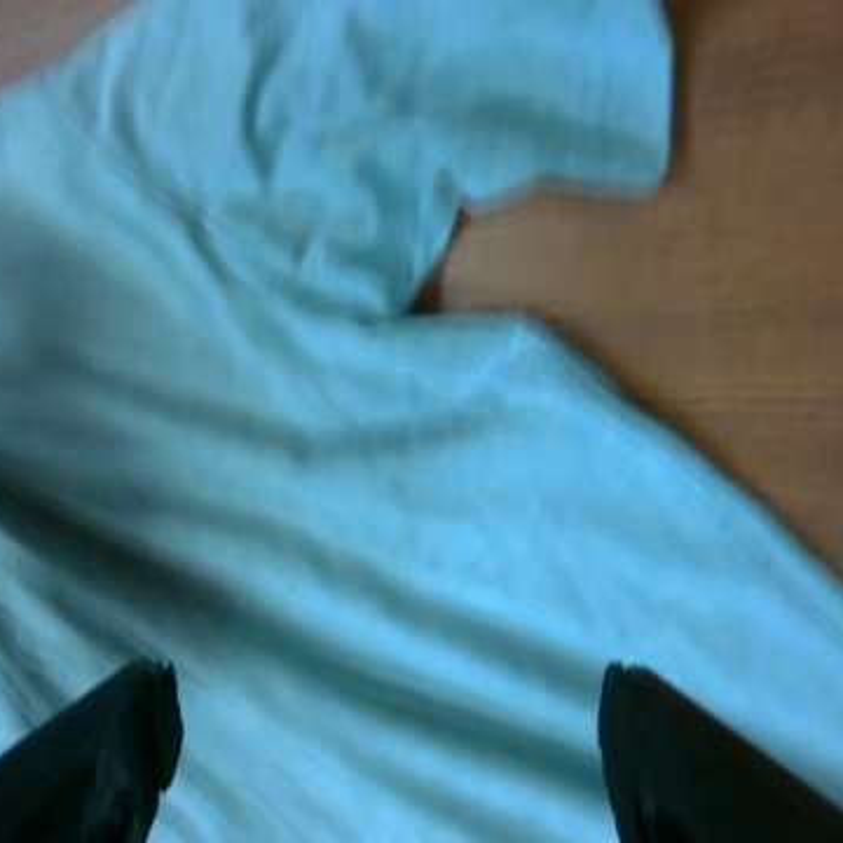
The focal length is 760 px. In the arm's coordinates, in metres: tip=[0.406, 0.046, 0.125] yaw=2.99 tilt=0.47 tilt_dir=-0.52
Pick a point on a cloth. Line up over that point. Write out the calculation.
Cloth: at (298, 490)
Where the gripper would land: (598, 433)
Offset right in the picture: about -0.100 m
Offset up in the picture: about -0.034 m
Picture right, in the arm's axes = (cos(yaw), sin(yaw)) = (cos(2.99), sin(2.99)) = (-0.989, 0.151)
Picture up, in the arm's axes = (-sin(yaw), cos(yaw)) = (-0.151, -0.989)
Move = offset right * picture right + offset up * picture up = -0.100 * (-0.989, 0.151) + (-0.034) * (-0.151, -0.989) = (0.104, 0.019) m
Goal = tip + move = (0.406, 0.046) + (0.104, 0.019) = (0.510, 0.065) m
Length of the move = sqrt(0.104^2 + 0.019^2) = 0.106 m
Already lined up (within 0.02 m)? 0.106 >= 0.02, so no
